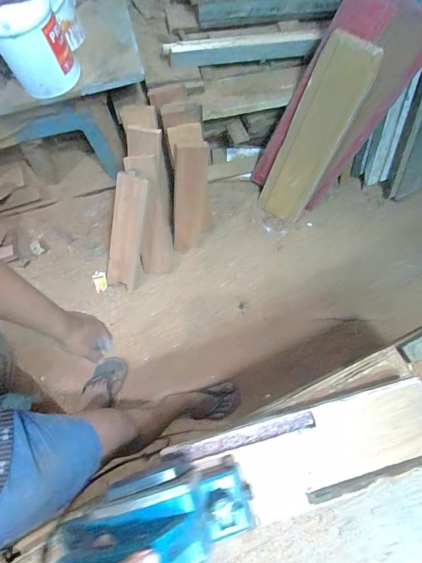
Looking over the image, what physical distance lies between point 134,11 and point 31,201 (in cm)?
81.4

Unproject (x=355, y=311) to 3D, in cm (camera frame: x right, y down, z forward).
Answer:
(55.8, 11.6, 130.1)

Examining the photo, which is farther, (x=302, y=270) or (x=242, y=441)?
(x=302, y=270)

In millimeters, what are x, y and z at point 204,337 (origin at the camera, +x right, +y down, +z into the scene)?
(-25, 213, 1270)

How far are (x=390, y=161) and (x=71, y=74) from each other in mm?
1149

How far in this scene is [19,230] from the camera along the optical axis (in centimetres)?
139.3

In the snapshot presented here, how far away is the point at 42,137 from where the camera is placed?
3.839 feet

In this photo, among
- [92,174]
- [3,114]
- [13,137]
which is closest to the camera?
[3,114]

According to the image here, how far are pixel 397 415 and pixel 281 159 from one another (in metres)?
1.025

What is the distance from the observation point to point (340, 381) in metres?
0.636

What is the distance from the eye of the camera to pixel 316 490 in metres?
0.526

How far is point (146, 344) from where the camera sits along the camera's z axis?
128.4 centimetres

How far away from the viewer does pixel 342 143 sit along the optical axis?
1.205 m

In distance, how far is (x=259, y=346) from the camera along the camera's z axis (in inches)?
48.96

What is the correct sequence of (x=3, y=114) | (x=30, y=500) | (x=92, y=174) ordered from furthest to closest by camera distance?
(x=92, y=174) → (x=3, y=114) → (x=30, y=500)

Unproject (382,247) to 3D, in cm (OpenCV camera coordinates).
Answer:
(72.2, -14.5, 141.8)

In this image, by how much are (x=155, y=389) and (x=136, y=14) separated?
136.2 cm

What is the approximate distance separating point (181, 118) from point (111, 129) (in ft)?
0.864

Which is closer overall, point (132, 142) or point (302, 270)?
point (132, 142)

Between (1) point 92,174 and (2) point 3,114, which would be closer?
(2) point 3,114

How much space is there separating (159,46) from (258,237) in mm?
761

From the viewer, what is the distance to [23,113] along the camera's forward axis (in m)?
1.054

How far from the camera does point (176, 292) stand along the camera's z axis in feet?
4.349
